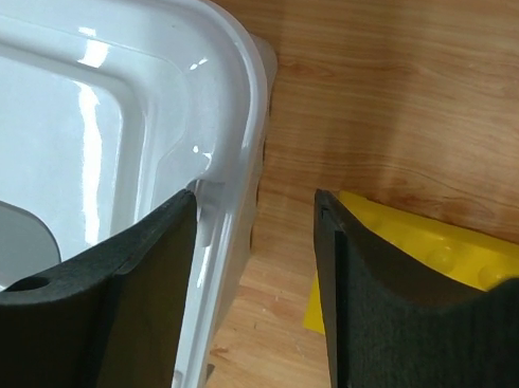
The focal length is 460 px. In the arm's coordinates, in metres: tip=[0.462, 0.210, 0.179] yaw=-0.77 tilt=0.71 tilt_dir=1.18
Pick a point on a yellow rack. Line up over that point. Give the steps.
Yellow rack: pixel (431, 248)
Going straight down, the gripper lands at: (336, 122)
Error right in the picture ≈ 0.063 m
Error up in the picture ≈ -0.074 m
Picture right, in the arm's axes = (cos(yaw), sin(yaw)) = (cos(-0.77), sin(-0.77)) = (0.718, -0.696)
Picture up, in the arm's axes = (-sin(yaw), cos(yaw)) = (0.696, 0.718)
Move = error right × picture right + error up × picture up = 0.063 × (0.718, -0.696) + (-0.074) × (0.696, 0.718) = (-0.006, -0.097) m
Goal = tip + move = (0.462, 0.210) + (-0.006, -0.097) = (0.456, 0.113) m
Length of the move = √((-0.006)² + (-0.097)²) = 0.097 m
Lined up before the move (within 0.02 m)? 0.097 ≥ 0.02, so no
